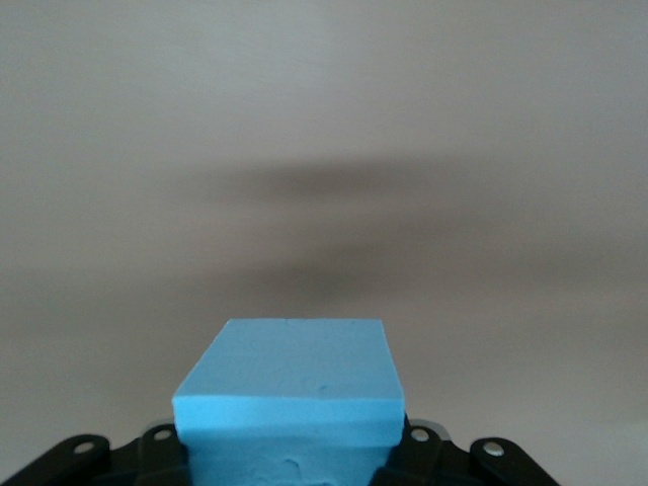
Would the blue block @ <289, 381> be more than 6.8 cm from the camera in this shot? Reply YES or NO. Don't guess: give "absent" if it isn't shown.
YES
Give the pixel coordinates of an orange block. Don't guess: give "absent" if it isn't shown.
absent
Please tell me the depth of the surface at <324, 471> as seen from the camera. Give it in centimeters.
10.7
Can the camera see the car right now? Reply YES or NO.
NO
